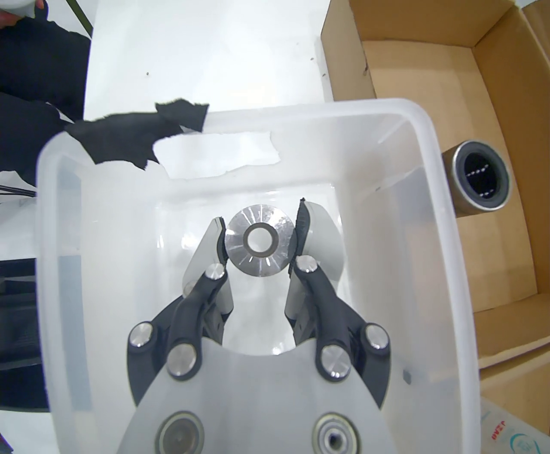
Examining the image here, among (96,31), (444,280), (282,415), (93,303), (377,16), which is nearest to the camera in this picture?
(282,415)

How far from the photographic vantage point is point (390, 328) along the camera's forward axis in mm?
138

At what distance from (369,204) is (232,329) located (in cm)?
15.1

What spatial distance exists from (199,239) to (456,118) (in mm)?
301

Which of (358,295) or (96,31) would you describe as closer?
(358,295)

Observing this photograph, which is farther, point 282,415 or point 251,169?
point 251,169

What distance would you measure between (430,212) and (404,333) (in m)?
0.081

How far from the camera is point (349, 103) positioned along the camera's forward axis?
103 mm

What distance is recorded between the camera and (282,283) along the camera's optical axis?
182 millimetres

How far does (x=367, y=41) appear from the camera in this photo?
22.0 centimetres

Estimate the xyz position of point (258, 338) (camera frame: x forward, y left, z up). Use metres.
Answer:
(0.174, 0.009, -0.104)

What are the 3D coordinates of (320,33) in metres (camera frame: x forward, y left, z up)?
(0.221, -0.059, 0.207)

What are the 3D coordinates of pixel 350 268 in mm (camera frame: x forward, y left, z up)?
(183, -74, -46)

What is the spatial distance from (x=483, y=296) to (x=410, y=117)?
20.4 cm

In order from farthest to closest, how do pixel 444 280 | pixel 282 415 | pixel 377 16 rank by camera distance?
pixel 377 16 > pixel 444 280 > pixel 282 415

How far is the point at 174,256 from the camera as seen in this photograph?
7.11 inches

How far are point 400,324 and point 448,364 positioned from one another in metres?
0.036

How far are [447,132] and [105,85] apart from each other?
0.367 m

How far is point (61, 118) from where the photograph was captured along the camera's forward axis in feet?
1.121

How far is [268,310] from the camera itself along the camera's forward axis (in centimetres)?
17.8

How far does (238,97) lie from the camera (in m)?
0.208

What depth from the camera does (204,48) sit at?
216mm

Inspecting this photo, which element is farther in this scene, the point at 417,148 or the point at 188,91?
the point at 188,91
